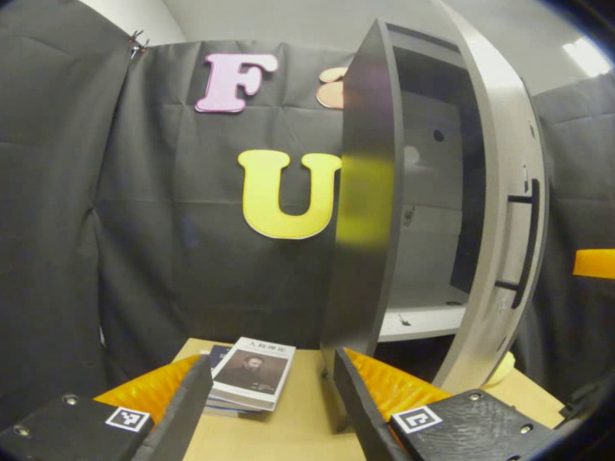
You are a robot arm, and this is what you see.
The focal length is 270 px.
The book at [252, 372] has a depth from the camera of 552mm.
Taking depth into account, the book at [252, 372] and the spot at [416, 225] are 615mm apart.
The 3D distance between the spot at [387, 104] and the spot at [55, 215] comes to 881mm.
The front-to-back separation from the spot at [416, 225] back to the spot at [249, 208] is 143mm.
